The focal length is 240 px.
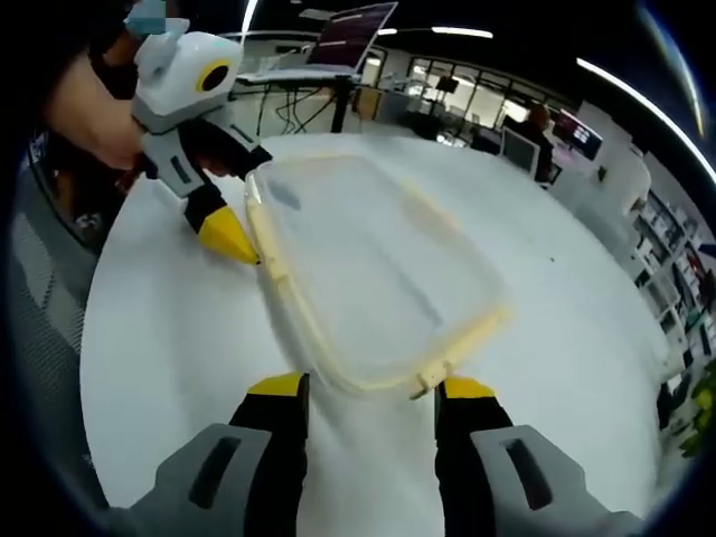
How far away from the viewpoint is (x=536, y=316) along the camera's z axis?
20.4 cm

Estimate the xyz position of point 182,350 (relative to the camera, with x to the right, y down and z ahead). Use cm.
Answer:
(-12.3, 5.3, 11.6)

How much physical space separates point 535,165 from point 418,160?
1.76 metres

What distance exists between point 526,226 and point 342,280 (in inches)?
14.80

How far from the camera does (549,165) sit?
4.621 feet

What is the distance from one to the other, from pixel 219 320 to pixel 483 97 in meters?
6.16

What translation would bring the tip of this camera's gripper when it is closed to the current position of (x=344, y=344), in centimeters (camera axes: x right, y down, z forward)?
(-2.5, -1.3, 0.7)

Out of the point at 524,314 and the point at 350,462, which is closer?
the point at 350,462

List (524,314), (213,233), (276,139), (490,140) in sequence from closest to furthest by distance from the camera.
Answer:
(213,233) → (524,314) → (276,139) → (490,140)

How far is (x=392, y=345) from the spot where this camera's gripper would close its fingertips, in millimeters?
16

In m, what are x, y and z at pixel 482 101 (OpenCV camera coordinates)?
(2.662, -3.932, 3.910)

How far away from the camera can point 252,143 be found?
166mm

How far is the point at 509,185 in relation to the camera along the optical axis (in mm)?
537

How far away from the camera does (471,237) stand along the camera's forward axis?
27.7 cm

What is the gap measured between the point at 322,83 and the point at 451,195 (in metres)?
0.39

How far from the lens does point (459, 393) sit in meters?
0.08

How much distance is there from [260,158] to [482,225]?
294 millimetres

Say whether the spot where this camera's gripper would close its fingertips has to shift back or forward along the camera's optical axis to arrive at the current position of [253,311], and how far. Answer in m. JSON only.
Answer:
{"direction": "forward", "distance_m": 0.024}

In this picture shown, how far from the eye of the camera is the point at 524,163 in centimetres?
155.7

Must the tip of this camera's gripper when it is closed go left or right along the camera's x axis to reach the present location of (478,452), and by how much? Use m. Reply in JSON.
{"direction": "right", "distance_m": 0.019}

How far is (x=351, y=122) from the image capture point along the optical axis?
3.67 m

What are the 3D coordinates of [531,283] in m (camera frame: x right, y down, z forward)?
(0.204, 0.015, 0.241)

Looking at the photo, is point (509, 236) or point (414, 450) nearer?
point (414, 450)

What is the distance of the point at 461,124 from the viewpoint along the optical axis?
166.13 inches

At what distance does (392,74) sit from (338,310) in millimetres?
5984

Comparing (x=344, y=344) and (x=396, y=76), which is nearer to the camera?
(x=344, y=344)

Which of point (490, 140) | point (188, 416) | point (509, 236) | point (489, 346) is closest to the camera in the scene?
point (188, 416)
